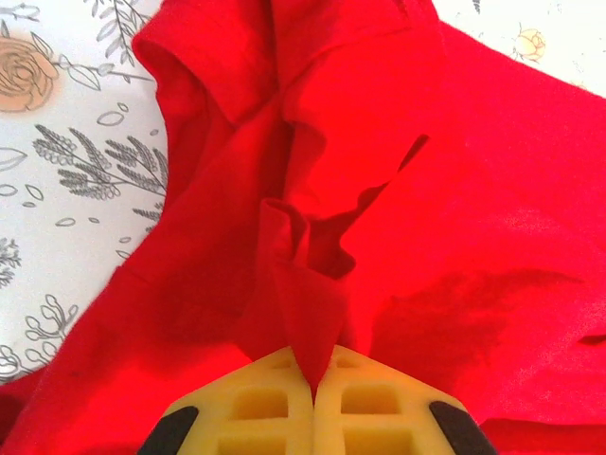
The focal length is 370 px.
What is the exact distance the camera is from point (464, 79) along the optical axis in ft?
0.519

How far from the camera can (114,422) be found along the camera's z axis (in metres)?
0.108

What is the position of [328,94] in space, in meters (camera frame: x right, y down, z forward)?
(0.007, -0.041, 0.112)

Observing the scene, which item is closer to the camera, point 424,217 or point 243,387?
point 243,387

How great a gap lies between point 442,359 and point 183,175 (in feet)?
0.396

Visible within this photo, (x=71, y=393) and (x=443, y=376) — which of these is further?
(x=443, y=376)

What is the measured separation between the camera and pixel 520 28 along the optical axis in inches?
7.23

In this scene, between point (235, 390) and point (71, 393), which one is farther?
point (71, 393)

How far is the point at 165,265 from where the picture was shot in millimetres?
113

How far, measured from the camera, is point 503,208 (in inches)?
5.91

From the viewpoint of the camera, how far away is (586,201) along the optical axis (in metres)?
0.167

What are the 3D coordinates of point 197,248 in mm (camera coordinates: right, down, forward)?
(-34, 7, 116)

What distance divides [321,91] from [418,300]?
86mm

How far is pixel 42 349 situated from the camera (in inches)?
4.94

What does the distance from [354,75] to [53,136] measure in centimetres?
10.6

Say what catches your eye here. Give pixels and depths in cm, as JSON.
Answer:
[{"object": "red cloth", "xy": [308, 313], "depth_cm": 8.1}]

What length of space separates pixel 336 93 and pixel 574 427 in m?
0.177

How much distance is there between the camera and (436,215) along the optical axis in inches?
5.56
